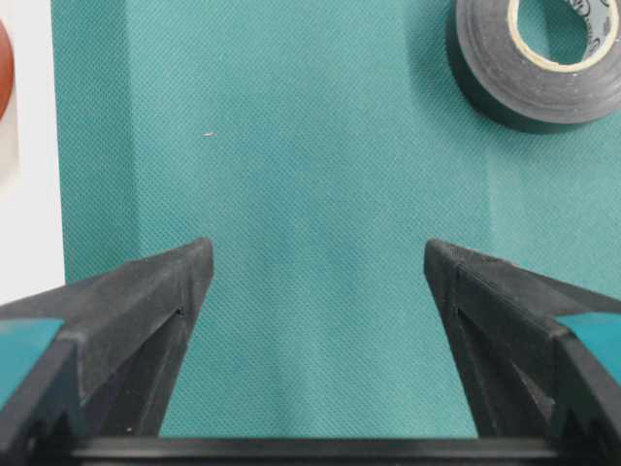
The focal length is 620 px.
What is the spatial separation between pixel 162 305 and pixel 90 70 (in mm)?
124

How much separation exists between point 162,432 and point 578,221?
0.525ft

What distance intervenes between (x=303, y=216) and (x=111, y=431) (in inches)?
4.28

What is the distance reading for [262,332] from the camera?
0.695 feet

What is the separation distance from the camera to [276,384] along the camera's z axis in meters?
0.21

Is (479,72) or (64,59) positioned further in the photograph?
(64,59)

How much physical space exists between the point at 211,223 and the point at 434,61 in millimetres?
97

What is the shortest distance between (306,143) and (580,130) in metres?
0.10

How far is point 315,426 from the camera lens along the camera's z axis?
0.21 metres

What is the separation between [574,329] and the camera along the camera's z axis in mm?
97

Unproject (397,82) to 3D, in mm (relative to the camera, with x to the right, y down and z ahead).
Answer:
(34, -52, 217)

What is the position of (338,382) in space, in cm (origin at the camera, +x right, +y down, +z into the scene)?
(1.3, 5.2, 21.0)

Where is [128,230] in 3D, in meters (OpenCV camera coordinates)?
(-0.060, 0.001, 0.215)

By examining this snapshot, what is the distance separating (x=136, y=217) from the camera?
0.21m

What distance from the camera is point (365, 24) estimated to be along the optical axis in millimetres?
218

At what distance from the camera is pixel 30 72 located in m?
0.18

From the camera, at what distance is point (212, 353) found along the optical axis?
21.2cm

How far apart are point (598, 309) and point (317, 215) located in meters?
0.12

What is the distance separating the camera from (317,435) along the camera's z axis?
21.0cm
